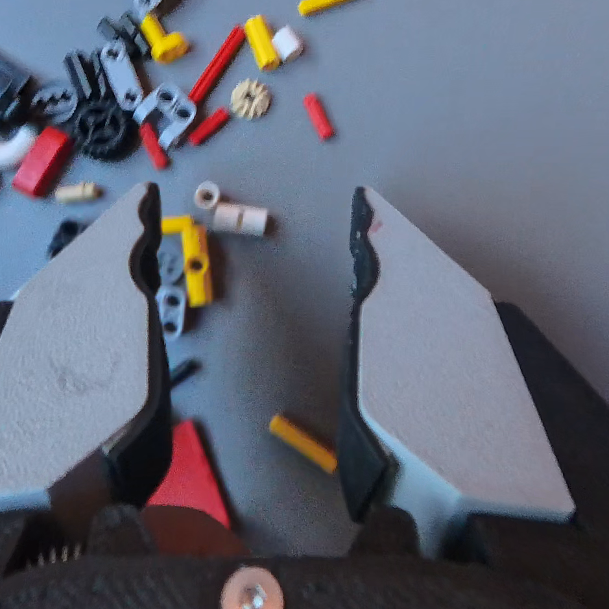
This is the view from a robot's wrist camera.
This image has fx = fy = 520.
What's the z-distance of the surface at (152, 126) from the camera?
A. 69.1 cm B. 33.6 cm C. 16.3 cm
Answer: C.
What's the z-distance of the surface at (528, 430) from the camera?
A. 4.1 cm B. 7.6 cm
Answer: B.
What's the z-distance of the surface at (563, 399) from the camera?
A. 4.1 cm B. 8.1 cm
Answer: B.
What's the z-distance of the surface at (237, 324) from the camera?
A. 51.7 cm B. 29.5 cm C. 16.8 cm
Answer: C.
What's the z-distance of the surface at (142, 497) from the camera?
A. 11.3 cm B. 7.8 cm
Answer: B.
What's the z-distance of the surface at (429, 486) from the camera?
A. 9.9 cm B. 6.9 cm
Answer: B.
